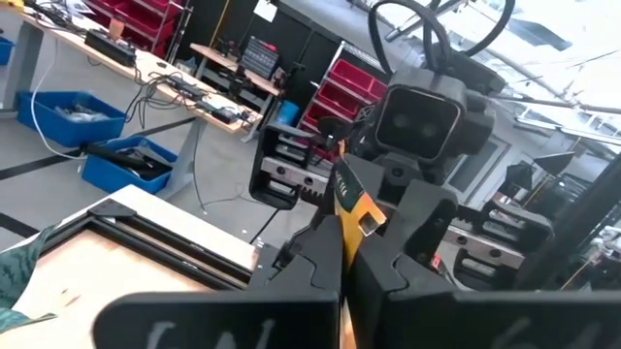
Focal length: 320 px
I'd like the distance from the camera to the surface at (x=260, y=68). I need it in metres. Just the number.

4.36

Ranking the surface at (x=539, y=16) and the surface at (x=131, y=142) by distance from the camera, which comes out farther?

surface at (x=539, y=16)

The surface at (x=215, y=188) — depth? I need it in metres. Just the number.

2.69

